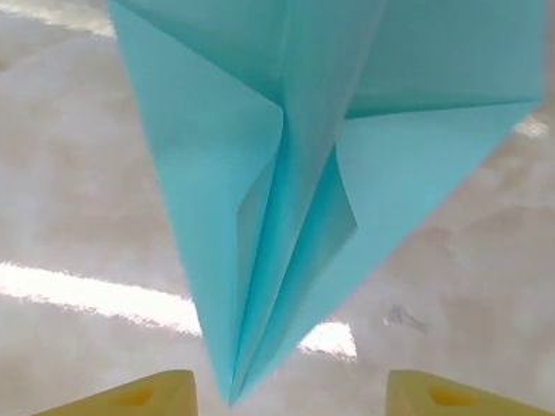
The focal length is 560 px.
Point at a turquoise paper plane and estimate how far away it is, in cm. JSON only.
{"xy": [327, 2], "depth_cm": 14.1}
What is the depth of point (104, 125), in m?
0.155
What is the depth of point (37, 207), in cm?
16.1
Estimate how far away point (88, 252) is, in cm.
16.5
